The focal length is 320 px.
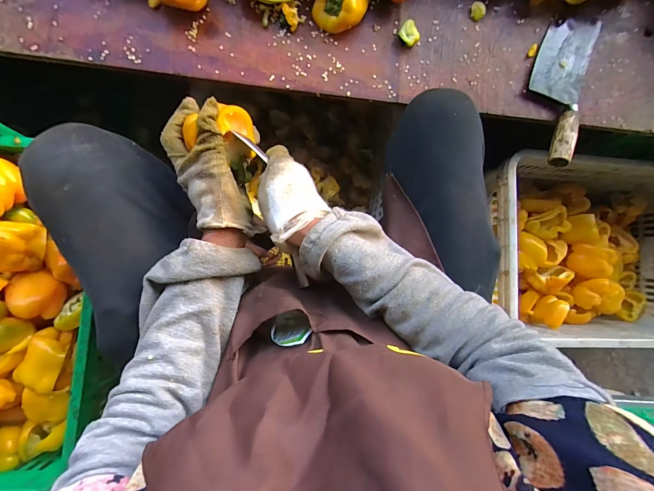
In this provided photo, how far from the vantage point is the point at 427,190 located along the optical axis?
16.10 inches

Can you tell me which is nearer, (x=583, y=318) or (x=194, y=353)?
(x=194, y=353)

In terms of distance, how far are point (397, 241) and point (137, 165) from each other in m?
0.331

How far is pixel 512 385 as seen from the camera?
9.40 inches

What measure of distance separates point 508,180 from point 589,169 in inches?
8.68

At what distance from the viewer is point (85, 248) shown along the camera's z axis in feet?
1.107

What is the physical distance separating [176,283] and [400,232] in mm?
276

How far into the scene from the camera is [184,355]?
316mm

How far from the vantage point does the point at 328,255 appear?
1.049 feet

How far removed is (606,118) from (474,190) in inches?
13.65

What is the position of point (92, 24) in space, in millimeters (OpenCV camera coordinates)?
(-324, -307, 451)

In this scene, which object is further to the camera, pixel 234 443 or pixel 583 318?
pixel 583 318

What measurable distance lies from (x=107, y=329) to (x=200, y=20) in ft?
1.436

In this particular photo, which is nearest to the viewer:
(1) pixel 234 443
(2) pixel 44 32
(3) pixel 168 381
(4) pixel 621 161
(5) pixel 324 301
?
(1) pixel 234 443

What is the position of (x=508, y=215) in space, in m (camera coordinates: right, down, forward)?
(0.340, -0.057, 0.580)

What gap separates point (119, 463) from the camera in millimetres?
264

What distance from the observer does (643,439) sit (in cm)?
18.2

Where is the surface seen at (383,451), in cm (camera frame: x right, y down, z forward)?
(3.1, 11.0, 16.9)

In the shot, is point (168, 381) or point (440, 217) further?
point (440, 217)

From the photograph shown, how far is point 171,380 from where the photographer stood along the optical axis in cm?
30.8

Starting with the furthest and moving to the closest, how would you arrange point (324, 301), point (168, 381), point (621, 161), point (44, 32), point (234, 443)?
point (621, 161) > point (44, 32) > point (324, 301) > point (168, 381) > point (234, 443)

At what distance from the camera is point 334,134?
748 mm

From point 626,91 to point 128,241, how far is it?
79.0cm
